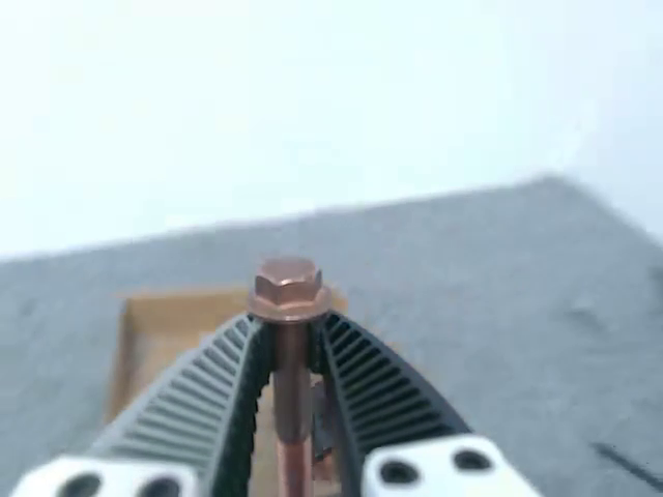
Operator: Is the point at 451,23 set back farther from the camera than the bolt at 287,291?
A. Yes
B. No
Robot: A. Yes
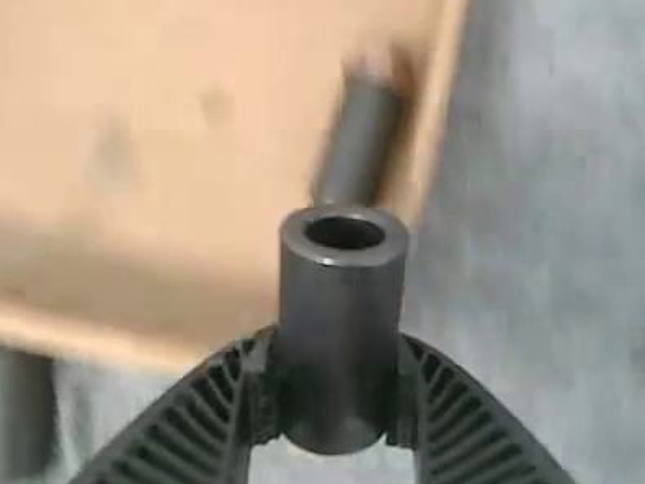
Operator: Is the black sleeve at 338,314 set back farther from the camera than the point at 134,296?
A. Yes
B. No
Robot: B. No
